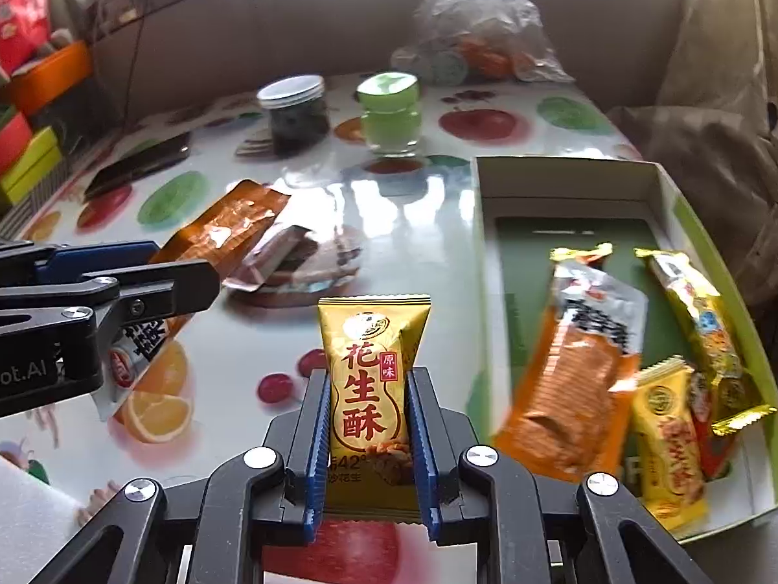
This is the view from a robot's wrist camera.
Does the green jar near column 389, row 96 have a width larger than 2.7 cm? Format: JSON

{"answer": true}

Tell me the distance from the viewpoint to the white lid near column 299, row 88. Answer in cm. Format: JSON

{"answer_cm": 37.2}

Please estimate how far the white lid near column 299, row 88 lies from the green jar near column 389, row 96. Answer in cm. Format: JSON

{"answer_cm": 10.9}

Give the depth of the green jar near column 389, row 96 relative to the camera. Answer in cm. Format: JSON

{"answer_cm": 31.8}

